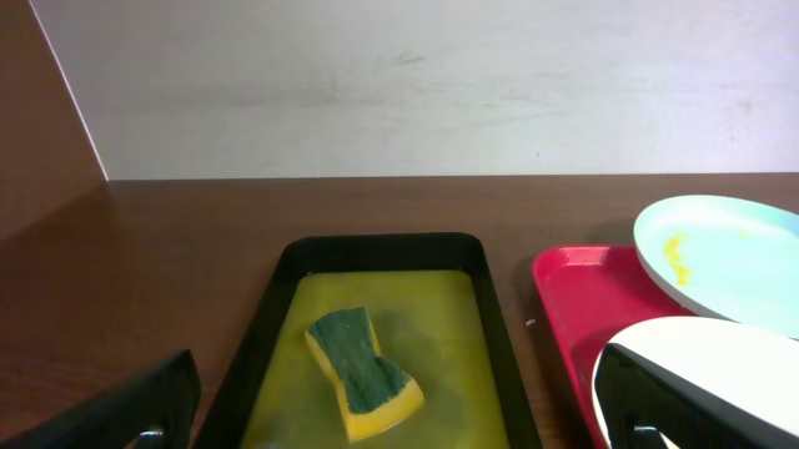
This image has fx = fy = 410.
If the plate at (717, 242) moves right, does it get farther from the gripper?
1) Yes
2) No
1) Yes

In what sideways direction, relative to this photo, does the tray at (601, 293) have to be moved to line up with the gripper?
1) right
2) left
2) left

